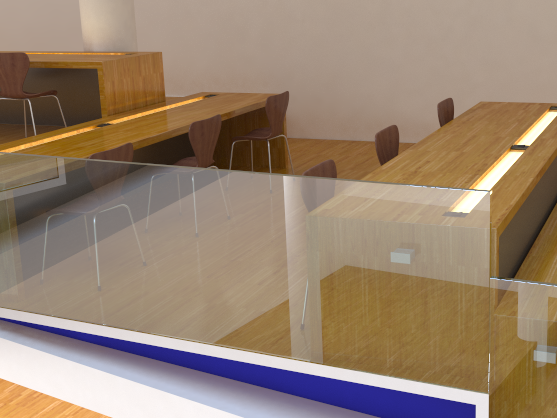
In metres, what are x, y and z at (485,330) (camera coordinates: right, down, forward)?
(0.75, 0.44, 3.19)

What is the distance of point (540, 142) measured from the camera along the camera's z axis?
4.72 m

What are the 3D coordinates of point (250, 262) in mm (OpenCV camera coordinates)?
(-112, 217, 3637)

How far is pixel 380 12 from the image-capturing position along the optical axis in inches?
310

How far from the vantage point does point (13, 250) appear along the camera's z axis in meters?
4.29

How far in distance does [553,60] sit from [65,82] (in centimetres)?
405

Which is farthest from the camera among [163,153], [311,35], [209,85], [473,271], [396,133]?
[209,85]

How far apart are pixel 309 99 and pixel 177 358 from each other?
461cm

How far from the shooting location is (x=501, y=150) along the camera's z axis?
4562 mm

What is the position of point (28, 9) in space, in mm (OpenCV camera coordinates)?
(-2618, -2101, 9511)

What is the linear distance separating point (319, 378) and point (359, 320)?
0.56 metres

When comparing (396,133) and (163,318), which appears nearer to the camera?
(163,318)

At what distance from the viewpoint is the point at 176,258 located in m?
3.82

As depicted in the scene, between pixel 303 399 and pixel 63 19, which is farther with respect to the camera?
pixel 63 19

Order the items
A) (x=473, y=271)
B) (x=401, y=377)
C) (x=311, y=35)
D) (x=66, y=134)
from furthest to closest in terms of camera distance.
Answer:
(x=311, y=35) → (x=66, y=134) → (x=401, y=377) → (x=473, y=271)

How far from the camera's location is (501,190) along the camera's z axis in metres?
3.74

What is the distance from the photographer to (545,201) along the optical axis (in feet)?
14.4

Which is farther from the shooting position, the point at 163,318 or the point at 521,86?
the point at 521,86

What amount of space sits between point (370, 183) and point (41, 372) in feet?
6.57

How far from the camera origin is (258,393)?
13.1 feet

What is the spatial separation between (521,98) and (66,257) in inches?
186

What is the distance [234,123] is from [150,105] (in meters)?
0.83

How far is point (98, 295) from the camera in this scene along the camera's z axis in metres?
4.09
